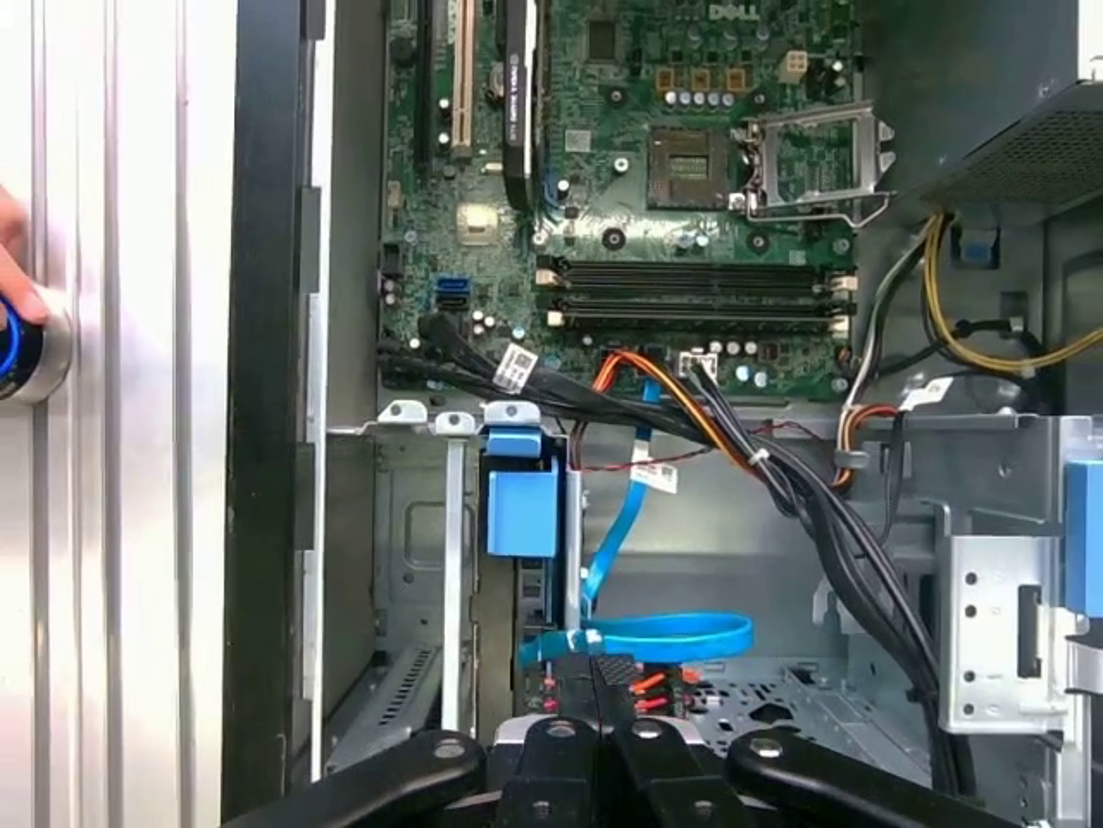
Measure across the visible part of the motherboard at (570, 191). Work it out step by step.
Physical span ≈ 21.4 cm
Edge pixels: (387, 186), (801, 199)
Apparent span = √((801 - 387)² + (199 - 186)²) = 414 px
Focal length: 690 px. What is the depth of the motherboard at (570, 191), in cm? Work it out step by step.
Depth = focal length · physical span / apparent span = 690 · 21.4 / 414 = 35.7 cm
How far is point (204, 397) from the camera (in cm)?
37.4
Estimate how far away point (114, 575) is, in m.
0.373
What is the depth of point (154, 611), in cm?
37.3
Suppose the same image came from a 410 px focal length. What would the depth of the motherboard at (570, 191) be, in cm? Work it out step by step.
Depth = focal length · physical span / apparent span = 410 · 21.4 / 414 = 21.2 cm
